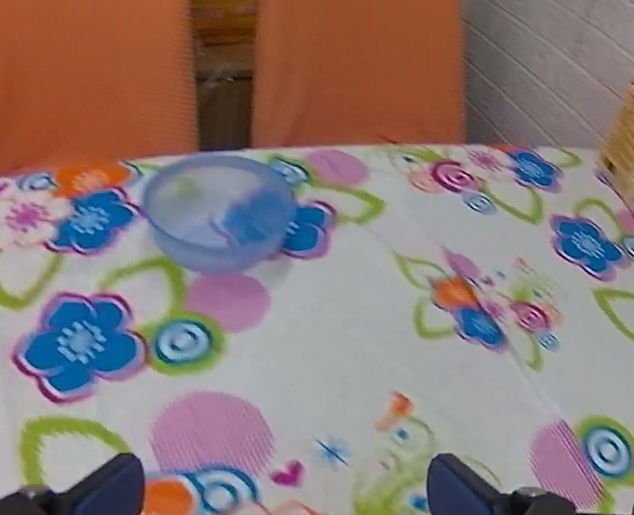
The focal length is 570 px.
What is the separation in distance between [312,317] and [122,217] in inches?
6.29

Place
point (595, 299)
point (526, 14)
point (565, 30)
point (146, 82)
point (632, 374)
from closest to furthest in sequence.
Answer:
1. point (632, 374)
2. point (595, 299)
3. point (146, 82)
4. point (565, 30)
5. point (526, 14)

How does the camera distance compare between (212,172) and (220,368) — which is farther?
(212,172)

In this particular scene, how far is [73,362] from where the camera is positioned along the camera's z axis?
0.991ft

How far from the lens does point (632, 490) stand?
29.2 cm

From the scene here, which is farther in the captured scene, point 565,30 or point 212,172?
point 565,30

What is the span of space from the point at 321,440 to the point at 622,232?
1.256ft

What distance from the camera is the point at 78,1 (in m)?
0.699

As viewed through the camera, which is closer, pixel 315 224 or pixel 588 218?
pixel 315 224

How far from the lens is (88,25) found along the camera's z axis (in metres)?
0.717

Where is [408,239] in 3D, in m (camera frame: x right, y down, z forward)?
(0.069, -0.014, 0.430)

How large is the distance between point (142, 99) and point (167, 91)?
0.124 ft

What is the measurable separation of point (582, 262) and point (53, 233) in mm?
422

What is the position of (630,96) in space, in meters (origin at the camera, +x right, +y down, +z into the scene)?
(0.332, -0.181, 0.525)

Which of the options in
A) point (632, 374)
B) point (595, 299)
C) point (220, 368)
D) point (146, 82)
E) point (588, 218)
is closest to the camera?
point (220, 368)

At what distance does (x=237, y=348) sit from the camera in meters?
0.329

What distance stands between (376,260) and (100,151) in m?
0.568

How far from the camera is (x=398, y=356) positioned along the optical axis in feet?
1.127

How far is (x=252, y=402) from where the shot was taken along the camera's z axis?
0.303 m

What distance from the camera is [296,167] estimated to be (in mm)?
477

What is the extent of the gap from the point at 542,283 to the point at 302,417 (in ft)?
0.754

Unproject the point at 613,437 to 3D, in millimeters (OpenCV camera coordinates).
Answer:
(194, 112, 321)

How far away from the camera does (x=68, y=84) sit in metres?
0.747
